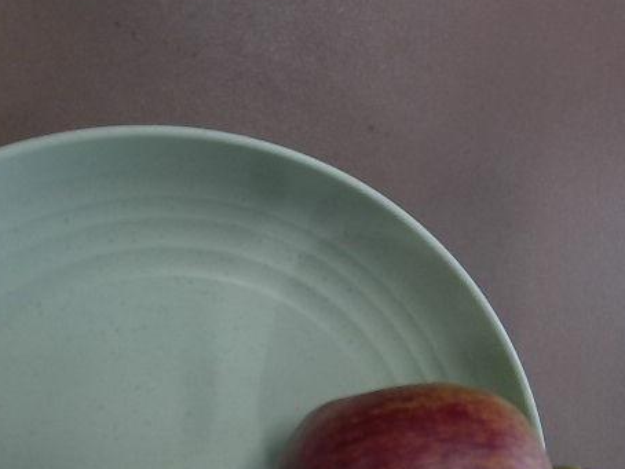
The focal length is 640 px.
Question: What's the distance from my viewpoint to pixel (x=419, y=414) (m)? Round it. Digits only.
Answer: 0.14

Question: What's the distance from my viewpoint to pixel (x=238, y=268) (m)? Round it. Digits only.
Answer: 0.20

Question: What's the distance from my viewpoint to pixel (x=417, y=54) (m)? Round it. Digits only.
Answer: 0.23

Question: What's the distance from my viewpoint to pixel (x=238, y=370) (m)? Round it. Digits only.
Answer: 0.20

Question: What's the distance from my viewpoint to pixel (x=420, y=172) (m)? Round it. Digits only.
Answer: 0.22

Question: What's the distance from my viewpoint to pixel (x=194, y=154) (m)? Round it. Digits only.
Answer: 0.18

